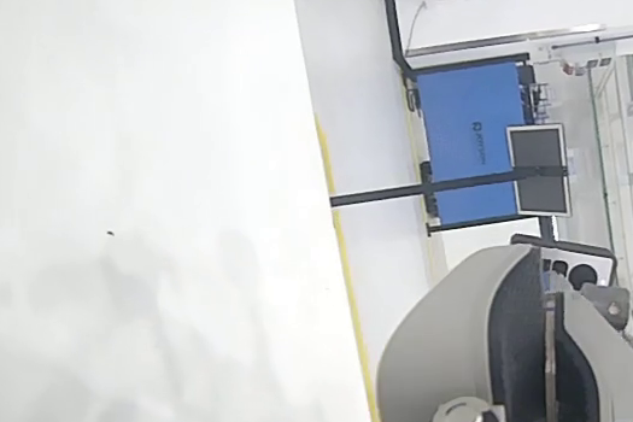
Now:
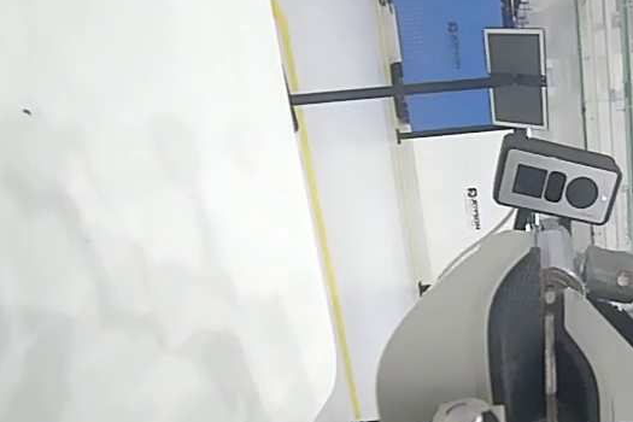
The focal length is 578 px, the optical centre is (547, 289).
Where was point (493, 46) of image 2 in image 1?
[516, 142]
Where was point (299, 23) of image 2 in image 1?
[335, 130]
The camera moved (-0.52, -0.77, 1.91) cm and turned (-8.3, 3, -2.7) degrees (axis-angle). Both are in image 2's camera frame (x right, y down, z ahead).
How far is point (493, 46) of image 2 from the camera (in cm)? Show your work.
In image 1: (516, 142)
Lens distortion: small
With the camera's turn undone = (516, 142) rotated by (8.3, -3, 2.7) degrees = (493, 46)
Parallax in x = 493 − 493 = 0 px, too small to triangulate
Estimated depth ≈ 238.2 cm
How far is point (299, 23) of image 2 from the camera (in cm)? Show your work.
In image 1: (335, 130)
Lens distortion: too large to triangulate
Estimated depth ≈ 267.3 cm
